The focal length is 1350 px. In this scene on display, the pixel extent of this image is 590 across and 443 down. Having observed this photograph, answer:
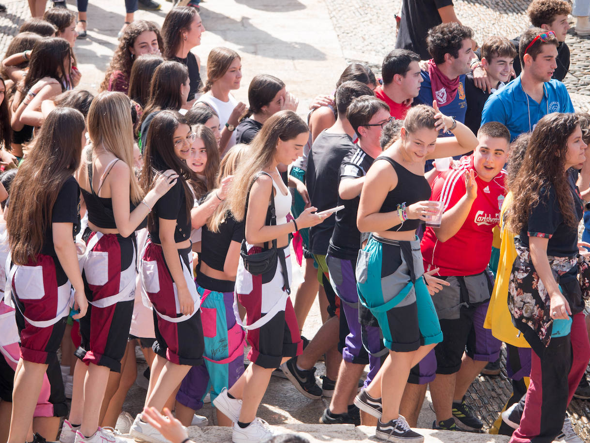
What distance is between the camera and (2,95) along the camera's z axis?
32.6ft

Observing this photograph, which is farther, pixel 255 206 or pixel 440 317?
pixel 440 317

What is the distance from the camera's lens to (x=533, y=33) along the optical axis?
9.71 metres

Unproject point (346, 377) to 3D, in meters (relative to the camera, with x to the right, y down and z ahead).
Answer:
(0.31, 0.94, 8.17)

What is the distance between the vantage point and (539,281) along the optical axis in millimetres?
6958

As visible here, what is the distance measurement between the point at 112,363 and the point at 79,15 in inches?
576

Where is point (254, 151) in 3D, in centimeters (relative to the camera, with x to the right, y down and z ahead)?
(-21, -38, 723)

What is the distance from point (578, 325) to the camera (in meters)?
7.26

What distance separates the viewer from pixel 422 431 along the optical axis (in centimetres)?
754

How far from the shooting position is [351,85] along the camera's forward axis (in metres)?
8.77

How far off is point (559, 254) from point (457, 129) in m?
1.11

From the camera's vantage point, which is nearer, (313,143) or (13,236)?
(13,236)

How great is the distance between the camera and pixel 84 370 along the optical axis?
7140 millimetres

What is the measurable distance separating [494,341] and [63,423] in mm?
2730

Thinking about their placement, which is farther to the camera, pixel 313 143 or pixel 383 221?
pixel 313 143

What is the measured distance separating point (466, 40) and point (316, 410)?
10.7ft

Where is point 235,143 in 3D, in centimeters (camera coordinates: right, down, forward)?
(-44, -57, 983)

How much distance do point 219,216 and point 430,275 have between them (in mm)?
1395

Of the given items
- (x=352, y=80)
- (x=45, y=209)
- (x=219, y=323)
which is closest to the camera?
(x=45, y=209)

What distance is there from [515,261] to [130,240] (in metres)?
2.04

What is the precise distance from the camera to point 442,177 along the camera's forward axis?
8.19 m

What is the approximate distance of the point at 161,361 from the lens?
23.9ft

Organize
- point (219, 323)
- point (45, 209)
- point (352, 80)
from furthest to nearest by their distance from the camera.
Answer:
point (352, 80)
point (219, 323)
point (45, 209)
